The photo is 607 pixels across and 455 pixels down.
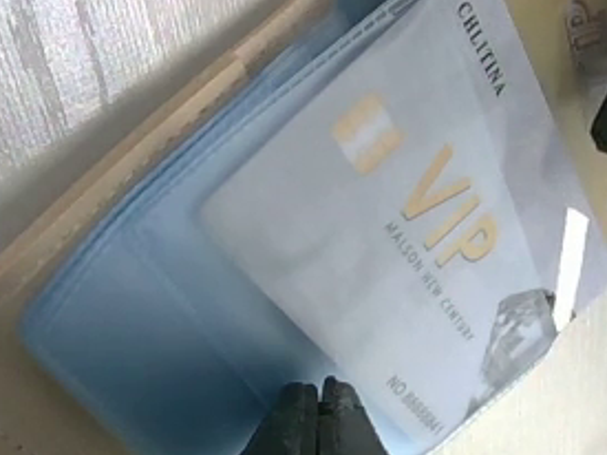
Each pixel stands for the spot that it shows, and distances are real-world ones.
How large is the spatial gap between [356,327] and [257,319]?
0.069ft

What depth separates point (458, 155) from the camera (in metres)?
0.14

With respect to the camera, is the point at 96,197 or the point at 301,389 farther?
the point at 301,389

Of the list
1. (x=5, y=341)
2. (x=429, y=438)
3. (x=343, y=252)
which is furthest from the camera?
(x=429, y=438)

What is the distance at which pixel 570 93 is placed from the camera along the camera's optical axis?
0.16 metres

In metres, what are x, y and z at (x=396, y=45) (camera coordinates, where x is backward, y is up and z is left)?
(-0.125, 0.026, -0.013)

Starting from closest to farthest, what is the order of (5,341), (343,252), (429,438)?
(5,341), (343,252), (429,438)

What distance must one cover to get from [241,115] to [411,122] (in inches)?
1.10

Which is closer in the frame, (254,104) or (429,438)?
(254,104)

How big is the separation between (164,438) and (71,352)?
0.02 m

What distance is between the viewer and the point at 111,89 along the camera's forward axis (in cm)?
11.0

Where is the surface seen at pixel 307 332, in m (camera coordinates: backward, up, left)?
(-0.140, -0.017, -0.001)

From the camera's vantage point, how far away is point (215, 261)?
12.3 cm

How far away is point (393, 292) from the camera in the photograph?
0.479 ft

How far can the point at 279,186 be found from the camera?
0.409ft

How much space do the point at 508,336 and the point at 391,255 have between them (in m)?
0.04

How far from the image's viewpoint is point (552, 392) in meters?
0.21

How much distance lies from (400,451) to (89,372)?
7.5 centimetres

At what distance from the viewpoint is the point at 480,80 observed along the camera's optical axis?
13.5cm

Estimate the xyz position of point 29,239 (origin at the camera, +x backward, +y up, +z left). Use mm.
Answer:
(-108, -2, 34)

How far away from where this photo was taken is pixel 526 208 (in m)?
0.15

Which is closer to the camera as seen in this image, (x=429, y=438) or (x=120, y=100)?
(x=120, y=100)

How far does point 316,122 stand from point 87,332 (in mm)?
43
